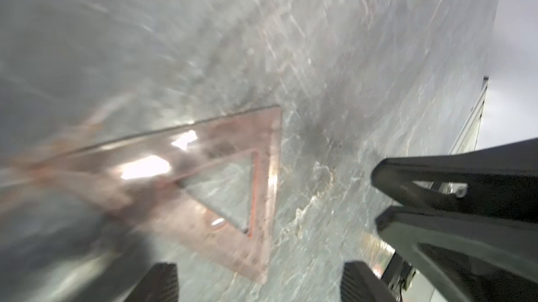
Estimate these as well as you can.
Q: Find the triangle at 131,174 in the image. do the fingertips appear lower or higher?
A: lower
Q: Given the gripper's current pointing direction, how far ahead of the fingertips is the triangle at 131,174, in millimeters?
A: 8 millimeters
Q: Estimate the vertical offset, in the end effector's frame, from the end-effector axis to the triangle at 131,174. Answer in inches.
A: up: 1.3 inches
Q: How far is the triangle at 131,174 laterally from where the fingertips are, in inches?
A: left: 1.4 inches
